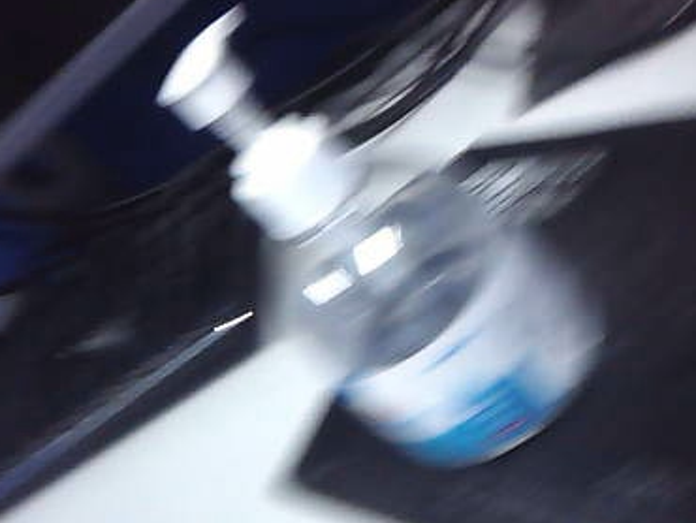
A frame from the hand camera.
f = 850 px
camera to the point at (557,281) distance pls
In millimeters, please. 297 mm
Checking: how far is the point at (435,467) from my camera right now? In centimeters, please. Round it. 32 cm
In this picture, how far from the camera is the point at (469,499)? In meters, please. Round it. 0.30 m
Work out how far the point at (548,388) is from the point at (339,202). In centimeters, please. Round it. 10 cm
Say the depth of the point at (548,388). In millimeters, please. 287 mm
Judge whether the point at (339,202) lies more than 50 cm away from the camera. no
